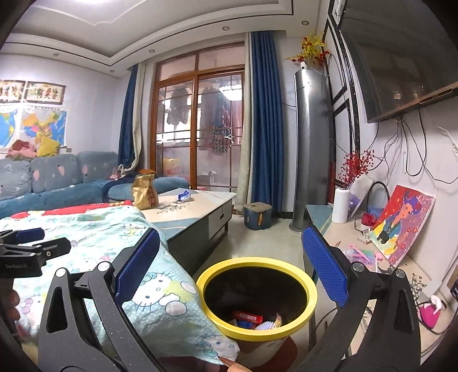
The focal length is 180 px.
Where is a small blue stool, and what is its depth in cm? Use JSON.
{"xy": [258, 216], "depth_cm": 183.9}
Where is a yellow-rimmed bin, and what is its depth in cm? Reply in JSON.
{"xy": [311, 298], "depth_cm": 28.1}
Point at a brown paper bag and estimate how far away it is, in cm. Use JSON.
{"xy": [144, 192], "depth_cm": 114.4}
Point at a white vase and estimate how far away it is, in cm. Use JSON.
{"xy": [341, 205], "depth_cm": 85.2}
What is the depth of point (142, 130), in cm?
273.4
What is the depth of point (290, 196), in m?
2.145
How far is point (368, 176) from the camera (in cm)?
87.6
